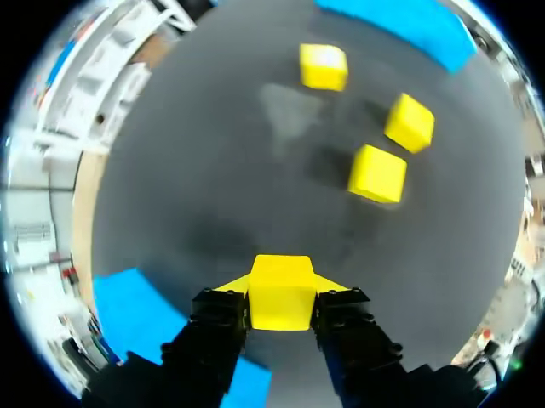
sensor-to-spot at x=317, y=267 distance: 139 mm
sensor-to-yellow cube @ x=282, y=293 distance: 80 mm
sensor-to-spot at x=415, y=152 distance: 123 mm
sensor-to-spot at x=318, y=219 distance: 138 mm
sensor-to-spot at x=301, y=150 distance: 139 mm
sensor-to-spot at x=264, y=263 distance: 105 mm
